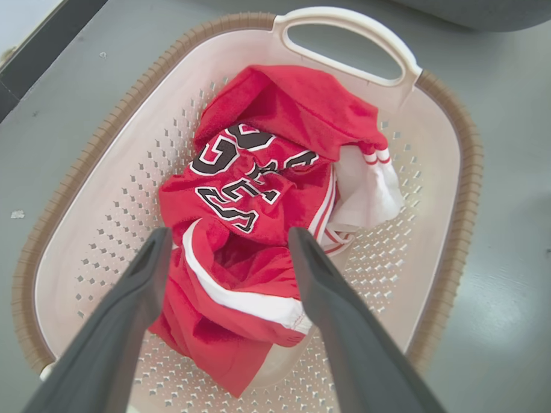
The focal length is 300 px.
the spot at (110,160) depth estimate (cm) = 19
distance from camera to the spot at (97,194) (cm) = 19
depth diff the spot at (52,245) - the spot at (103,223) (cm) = -4
